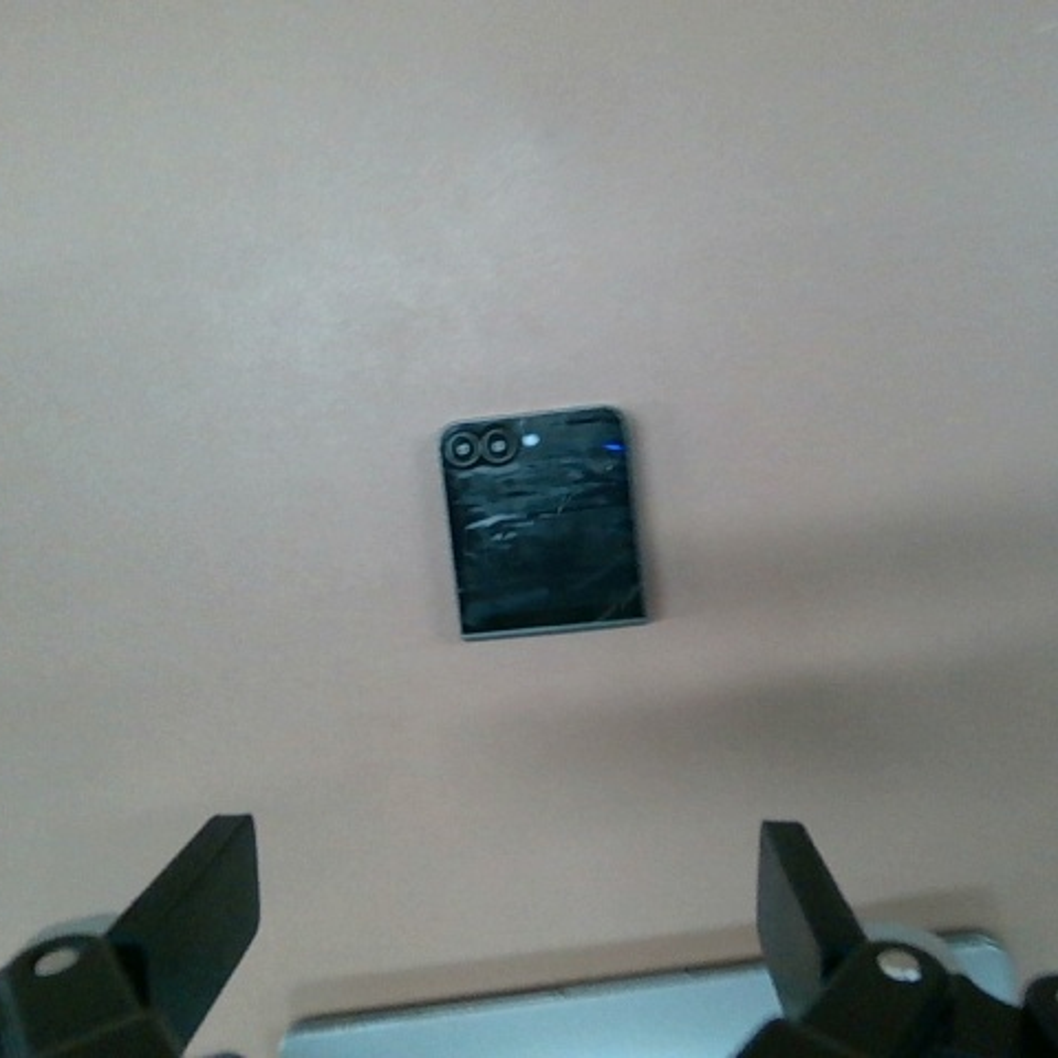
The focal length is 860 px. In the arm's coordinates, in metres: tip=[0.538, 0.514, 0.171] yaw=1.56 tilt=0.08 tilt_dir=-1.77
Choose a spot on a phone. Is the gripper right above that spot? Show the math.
Phone: at (538, 497)
Where the gripper would land: (576, 638)
Error right in the picture: about -0.013 m
Error up in the picture: about 0.057 m
Picture right, in the arm's axes = (cos(yaw), sin(yaw)) = (cos(1.56), sin(1.56)) = (0.011, 1.000)
Picture up, in the arm's axes = (-sin(yaw), cos(yaw)) = (-1.000, 0.011)
Move = error right * picture right + error up * picture up = -0.013 * (0.011, 1.000) + 0.057 * (-1.000, 0.011) = (-0.057, -0.012) m
Target = tip + move = (0.538, 0.514) + (-0.057, -0.012) = (0.481, 0.502) m
Length of the move = sqrt((-0.057)^2 + (-0.012)^2) = 0.058 m
Lined up (within 0.02 m)? 0.058 >= 0.02, so no
